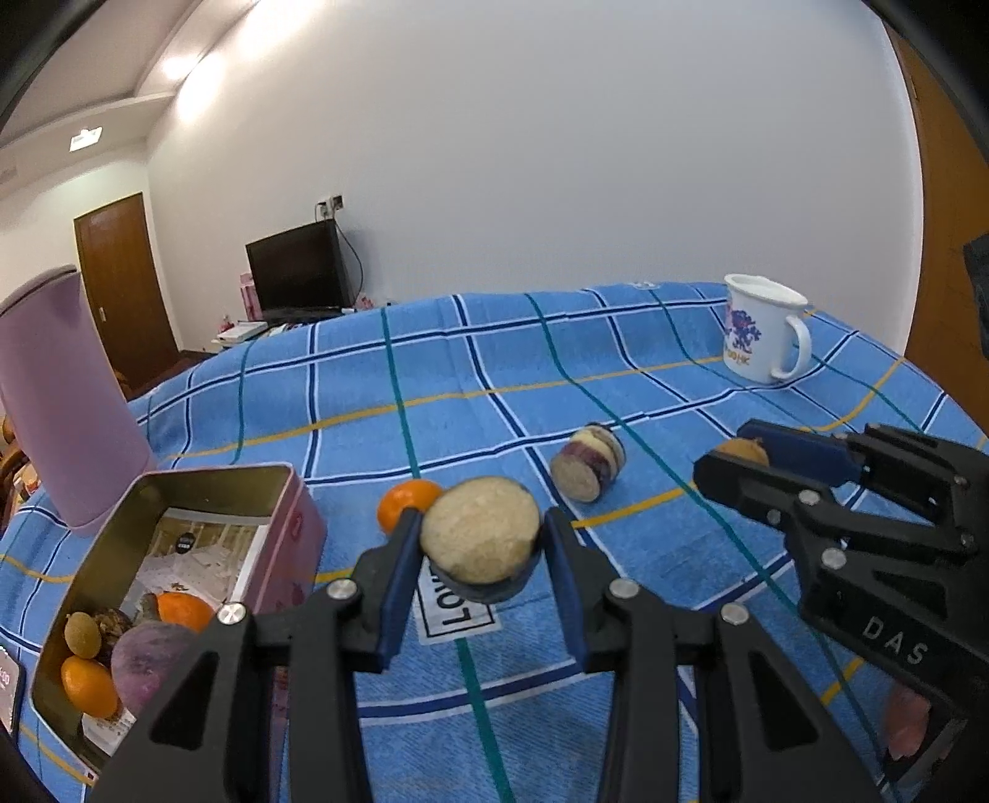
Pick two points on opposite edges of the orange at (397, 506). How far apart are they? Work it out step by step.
True span ≈ 3.7 cm
Endpoints: (377, 519), (436, 483)
Span in the image = √((436 - 377)² + (519 - 483)²) = 69 px
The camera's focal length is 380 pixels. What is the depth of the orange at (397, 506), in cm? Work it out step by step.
Distance = focal length · true span / span in the image = 380 · 3.7 / 69 = 20.4 cm
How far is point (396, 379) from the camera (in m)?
0.338
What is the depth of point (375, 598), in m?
0.076
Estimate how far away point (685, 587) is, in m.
0.153
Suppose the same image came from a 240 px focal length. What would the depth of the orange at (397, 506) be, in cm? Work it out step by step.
Distance = focal length · true span / span in the image = 240 · 3.7 / 69 = 12.9 cm
